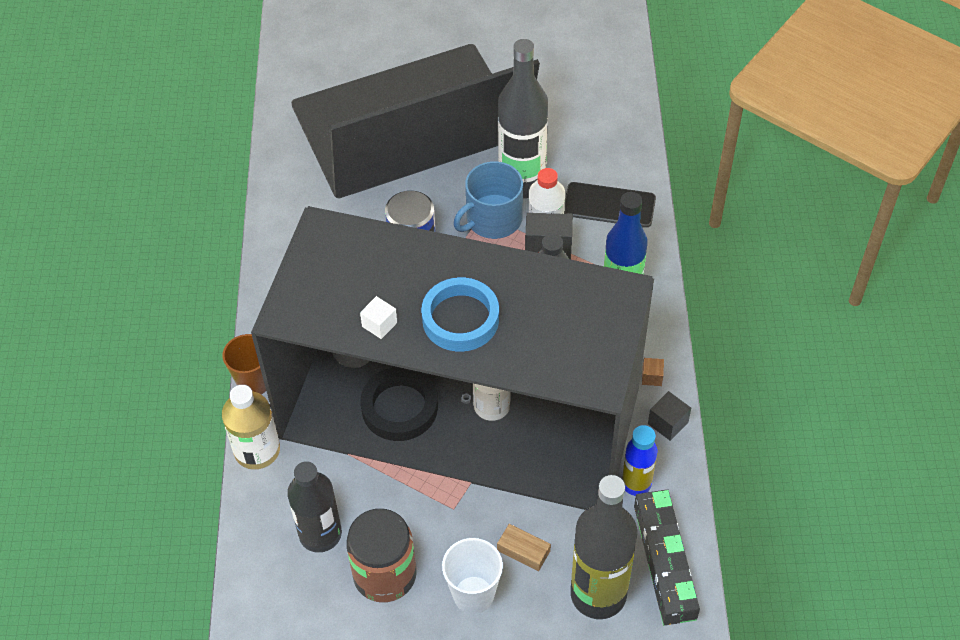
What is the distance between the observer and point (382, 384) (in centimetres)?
209.2

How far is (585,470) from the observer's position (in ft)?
6.654

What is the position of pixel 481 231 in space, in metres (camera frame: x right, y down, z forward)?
(0.002, -0.139, 2.260)

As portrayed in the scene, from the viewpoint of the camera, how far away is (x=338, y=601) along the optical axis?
1.928 metres

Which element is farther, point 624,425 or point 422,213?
point 422,213

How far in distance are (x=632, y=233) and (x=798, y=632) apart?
3.894 feet

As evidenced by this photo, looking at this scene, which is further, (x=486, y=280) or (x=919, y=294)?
(x=919, y=294)

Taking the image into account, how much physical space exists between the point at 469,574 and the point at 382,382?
320 millimetres

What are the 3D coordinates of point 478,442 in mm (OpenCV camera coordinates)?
(-2, 175, 2056)

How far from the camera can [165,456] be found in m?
3.125

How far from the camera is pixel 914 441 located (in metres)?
3.116

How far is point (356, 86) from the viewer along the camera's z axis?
8.023 feet

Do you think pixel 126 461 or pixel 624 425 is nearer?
pixel 624 425

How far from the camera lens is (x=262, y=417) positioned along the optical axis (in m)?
1.963

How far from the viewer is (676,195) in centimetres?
351.5

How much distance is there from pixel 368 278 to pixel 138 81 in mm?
2090

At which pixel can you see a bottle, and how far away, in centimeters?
(603, 553), 175.1 centimeters

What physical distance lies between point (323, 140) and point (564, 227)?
0.465 m
